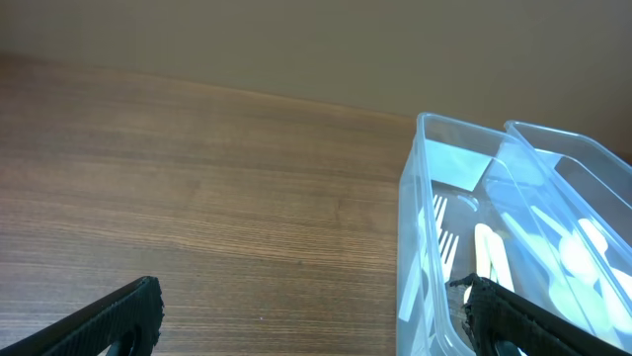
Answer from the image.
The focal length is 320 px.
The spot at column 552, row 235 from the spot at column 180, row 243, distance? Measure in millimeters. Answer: 437
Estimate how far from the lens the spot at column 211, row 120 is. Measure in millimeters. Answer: 486
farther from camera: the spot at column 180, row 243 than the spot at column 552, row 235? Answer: No.
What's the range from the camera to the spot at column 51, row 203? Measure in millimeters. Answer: 305
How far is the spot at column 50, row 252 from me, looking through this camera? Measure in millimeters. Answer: 264
